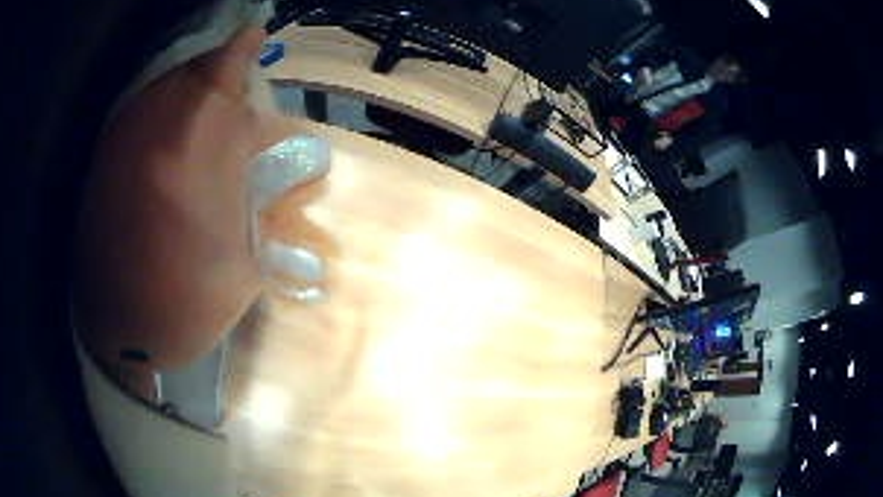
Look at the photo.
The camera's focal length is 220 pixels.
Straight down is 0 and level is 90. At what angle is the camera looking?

27 degrees

